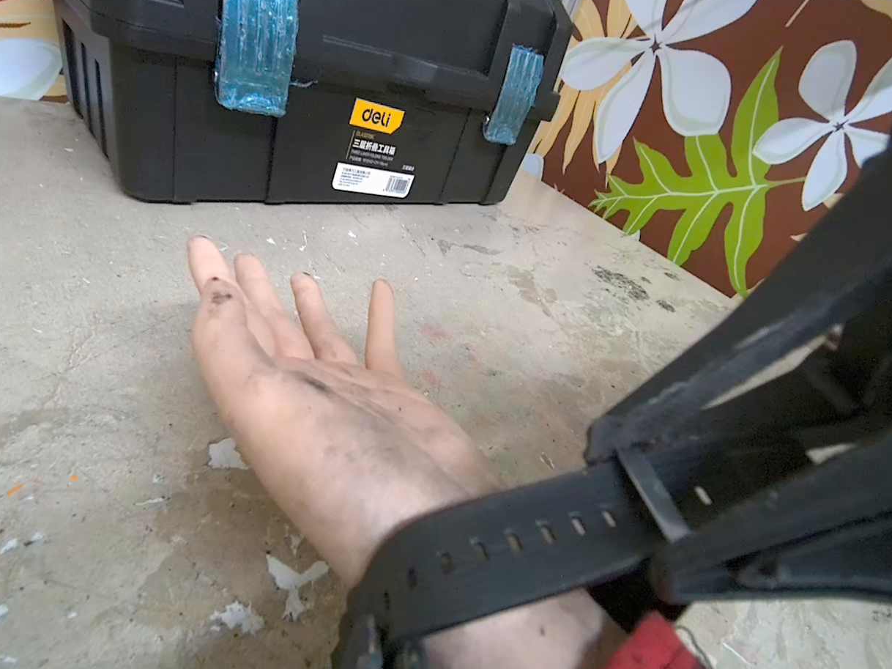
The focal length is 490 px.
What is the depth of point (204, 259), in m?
0.19
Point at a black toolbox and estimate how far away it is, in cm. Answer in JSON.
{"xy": [411, 17], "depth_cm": 35.7}
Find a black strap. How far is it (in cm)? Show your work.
Position in the image: (543, 538)
Opposite edges: (348, 602), (643, 506)
Span in the image = √((643 − 348)² + (602 − 506)²) = 310 px
True span ≈ 6.1 cm
Distance = focal length × true span ÷ span in the image = 490 × 6.1 ÷ 310 = 9.6 cm
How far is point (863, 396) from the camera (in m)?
0.11
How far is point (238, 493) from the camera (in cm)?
19.0
